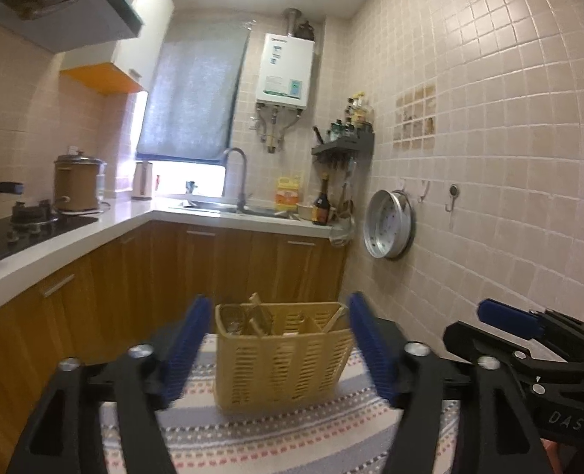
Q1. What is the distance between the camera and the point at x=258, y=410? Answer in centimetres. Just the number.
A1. 31.5

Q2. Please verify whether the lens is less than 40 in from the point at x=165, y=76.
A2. no

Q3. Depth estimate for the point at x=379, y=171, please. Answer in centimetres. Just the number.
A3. 111.2

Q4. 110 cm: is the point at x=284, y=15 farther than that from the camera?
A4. yes

